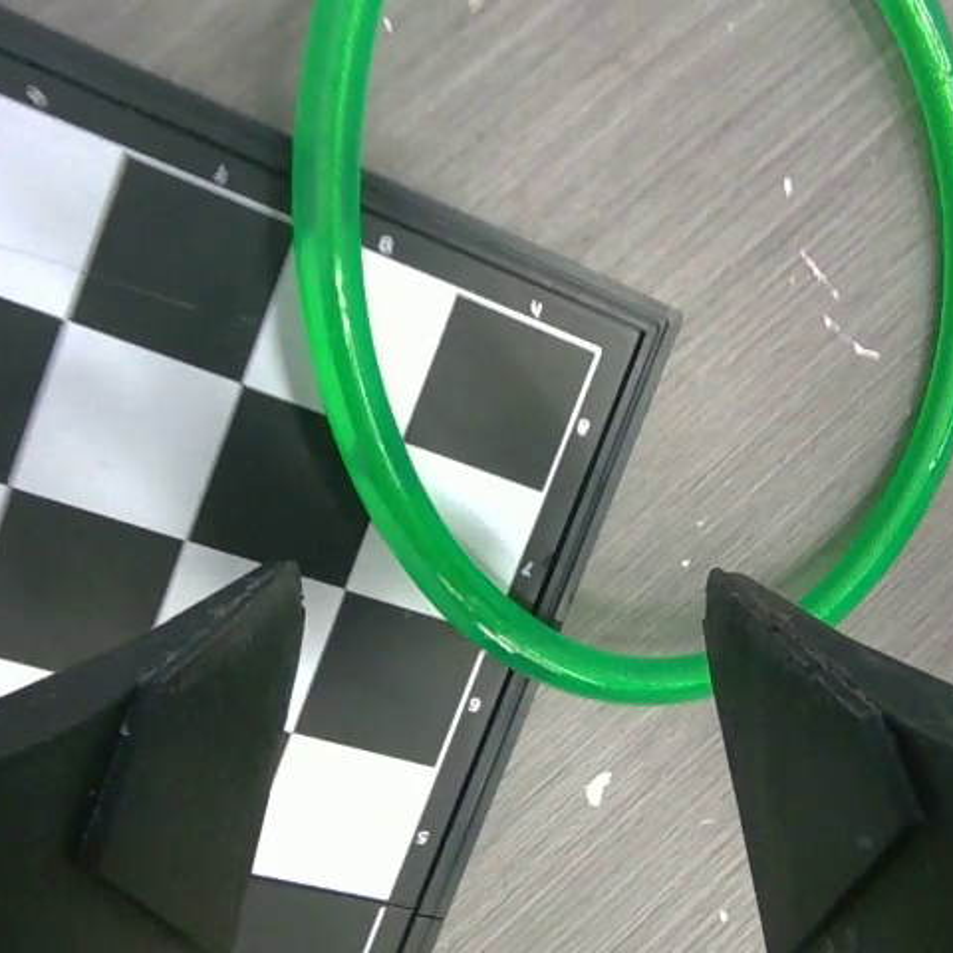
### Is the chessboard near (4, 445) beyond where the jaws end up after a 70 millimeters advance along their pointing direction? True or false?
False.

### Please report the left/right offset of the chessboard near (4, 445) from the gripper. Give it in mm.
Estimate: 99 millimeters left.

